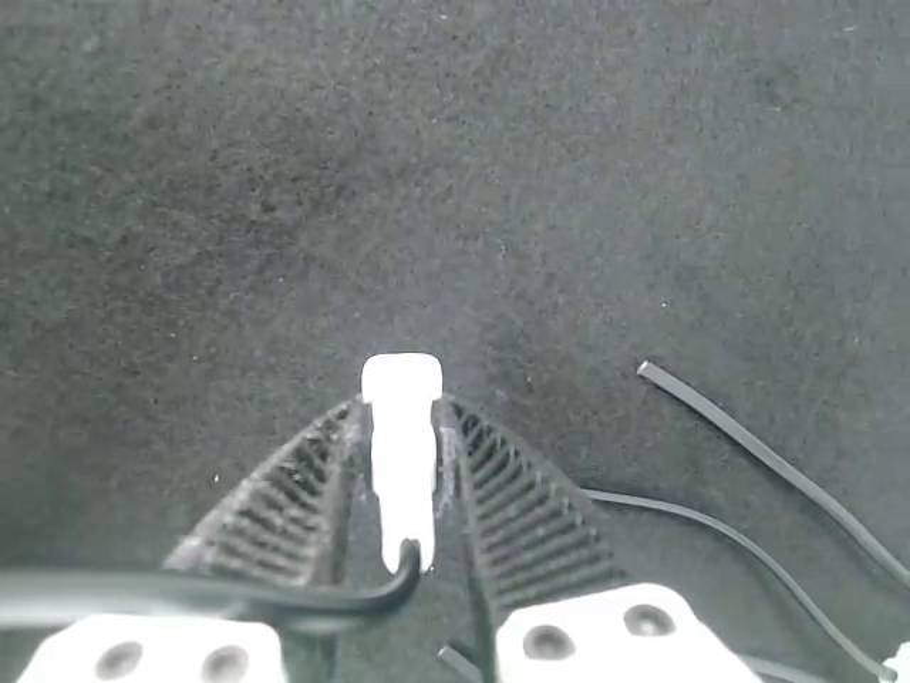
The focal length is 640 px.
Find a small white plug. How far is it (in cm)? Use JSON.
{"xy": [403, 384], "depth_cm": 13.2}
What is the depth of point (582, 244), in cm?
18.4
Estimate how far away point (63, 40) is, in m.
0.165
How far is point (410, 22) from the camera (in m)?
0.176
